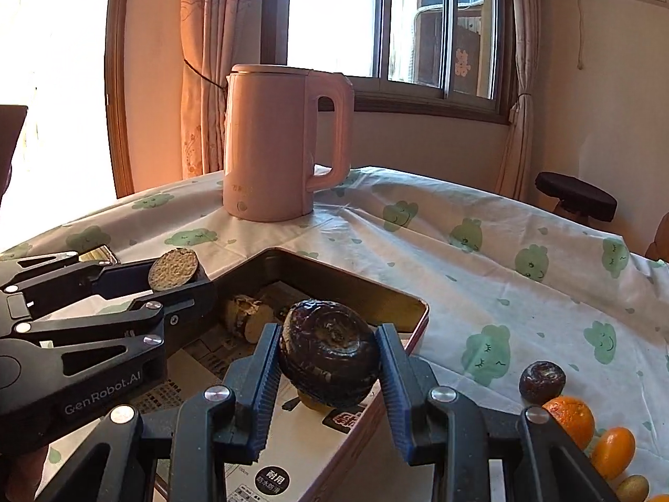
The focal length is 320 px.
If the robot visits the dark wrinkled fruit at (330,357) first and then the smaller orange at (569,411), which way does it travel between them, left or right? right
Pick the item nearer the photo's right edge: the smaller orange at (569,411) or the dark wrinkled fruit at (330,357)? the smaller orange
